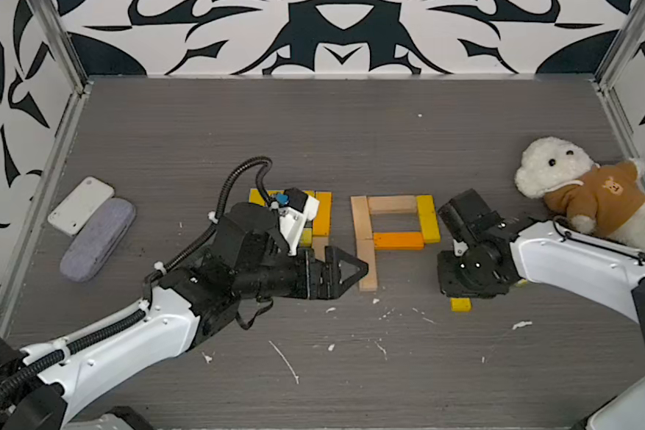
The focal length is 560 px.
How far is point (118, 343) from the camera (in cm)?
51.2
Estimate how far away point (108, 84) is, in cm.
124.3
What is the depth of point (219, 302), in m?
0.626
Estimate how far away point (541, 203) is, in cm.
102.2
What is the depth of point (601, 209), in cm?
93.8
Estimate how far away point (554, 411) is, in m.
0.812
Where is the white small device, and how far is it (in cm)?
(73, 214), 98.6 cm
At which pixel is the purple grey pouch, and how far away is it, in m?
(88, 251), 0.934 m
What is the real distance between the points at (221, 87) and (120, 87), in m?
0.225
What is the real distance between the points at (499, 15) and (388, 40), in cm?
23.4
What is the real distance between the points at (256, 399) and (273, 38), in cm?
71.1
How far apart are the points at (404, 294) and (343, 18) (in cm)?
56.8
